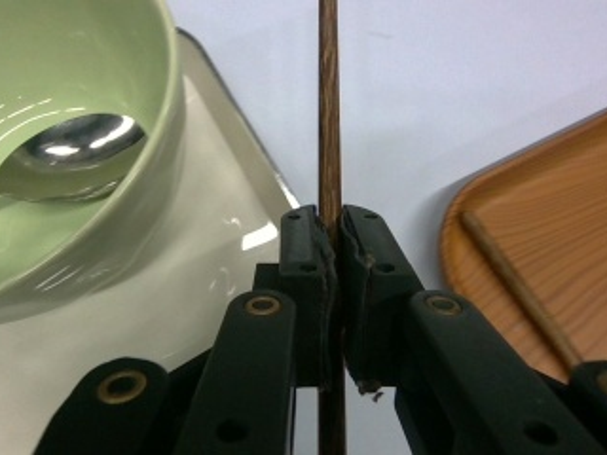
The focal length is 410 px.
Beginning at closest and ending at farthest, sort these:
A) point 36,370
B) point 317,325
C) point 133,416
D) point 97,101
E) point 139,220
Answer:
point 133,416, point 317,325, point 139,220, point 36,370, point 97,101

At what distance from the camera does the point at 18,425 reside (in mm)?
128

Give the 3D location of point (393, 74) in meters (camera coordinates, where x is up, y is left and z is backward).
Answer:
(0.066, -0.039, -0.180)

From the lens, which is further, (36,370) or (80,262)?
(36,370)

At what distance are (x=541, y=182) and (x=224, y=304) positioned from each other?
0.125 meters

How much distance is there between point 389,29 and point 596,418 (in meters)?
0.178

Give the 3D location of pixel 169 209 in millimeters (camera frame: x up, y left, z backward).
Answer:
(7, 51, -156)

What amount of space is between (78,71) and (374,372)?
14.9 centimetres

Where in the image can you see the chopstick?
(327,114)

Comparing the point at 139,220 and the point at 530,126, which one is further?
the point at 530,126

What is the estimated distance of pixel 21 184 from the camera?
131 millimetres

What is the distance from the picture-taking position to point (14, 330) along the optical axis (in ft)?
0.455

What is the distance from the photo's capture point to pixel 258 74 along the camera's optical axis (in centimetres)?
18.1

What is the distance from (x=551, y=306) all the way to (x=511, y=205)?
0.123 feet

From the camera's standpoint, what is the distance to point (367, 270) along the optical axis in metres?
0.078

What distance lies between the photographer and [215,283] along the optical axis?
5.71 inches

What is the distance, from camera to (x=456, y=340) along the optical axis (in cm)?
6.3

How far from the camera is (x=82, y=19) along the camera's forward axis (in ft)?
0.448
